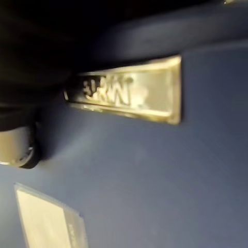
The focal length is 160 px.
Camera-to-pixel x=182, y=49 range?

Pixel x=182, y=49 sits about 11.6 centimetres away.

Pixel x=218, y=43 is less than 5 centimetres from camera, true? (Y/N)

N.

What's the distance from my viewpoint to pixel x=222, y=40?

Maybe 10.0 centimetres.

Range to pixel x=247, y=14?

Pixel x=247, y=14 sits about 9.0 centimetres away.

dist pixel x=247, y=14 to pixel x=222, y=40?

Somewhere around 1.7 centimetres.

